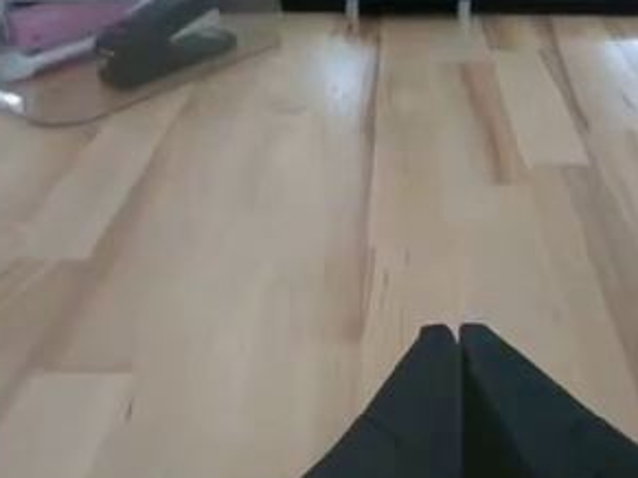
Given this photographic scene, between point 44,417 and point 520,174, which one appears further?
point 520,174

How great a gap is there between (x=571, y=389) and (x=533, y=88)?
309mm

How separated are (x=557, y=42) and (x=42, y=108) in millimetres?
419

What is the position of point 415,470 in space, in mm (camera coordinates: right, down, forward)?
(9, 20, 62)

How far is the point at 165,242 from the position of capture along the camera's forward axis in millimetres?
376

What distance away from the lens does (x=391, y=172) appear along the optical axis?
16.82 inches

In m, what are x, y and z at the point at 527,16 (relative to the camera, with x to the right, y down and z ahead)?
(0.202, -0.215, 0.669)

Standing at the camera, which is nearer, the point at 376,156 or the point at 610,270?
the point at 610,270

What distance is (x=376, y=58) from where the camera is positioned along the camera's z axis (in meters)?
0.587

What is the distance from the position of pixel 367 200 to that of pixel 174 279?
0.117 m

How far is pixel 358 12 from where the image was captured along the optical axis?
2.246ft

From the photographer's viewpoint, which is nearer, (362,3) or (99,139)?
(99,139)

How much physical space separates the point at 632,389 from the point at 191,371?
17.8 cm

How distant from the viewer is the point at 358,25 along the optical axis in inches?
25.91

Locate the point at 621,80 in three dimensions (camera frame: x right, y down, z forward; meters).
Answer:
(0.237, -0.125, 0.534)

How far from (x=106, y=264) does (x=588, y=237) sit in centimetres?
24.6

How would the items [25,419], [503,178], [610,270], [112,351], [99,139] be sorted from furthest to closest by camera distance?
1. [99,139]
2. [503,178]
3. [610,270]
4. [112,351]
5. [25,419]

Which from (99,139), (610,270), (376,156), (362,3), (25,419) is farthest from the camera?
(362,3)

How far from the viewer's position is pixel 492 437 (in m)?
0.077

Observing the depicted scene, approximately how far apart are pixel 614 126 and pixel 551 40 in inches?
6.86

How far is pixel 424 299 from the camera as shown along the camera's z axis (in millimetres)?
327

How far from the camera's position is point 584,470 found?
6.1 cm

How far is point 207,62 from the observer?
58.9 centimetres
